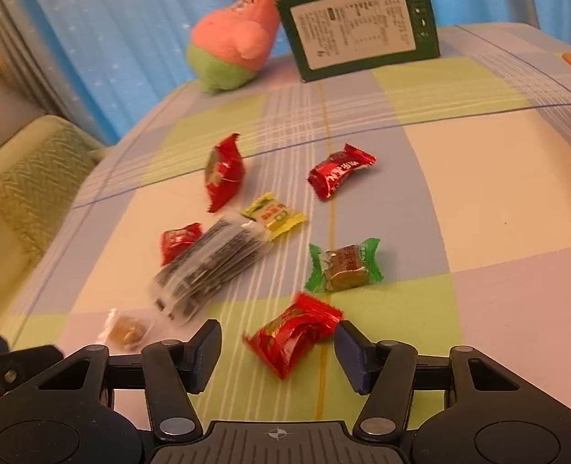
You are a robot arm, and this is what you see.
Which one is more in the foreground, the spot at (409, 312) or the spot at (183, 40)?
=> The spot at (409, 312)
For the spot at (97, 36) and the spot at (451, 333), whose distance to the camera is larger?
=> The spot at (97, 36)
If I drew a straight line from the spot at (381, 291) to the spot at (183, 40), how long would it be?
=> 37.5 inches
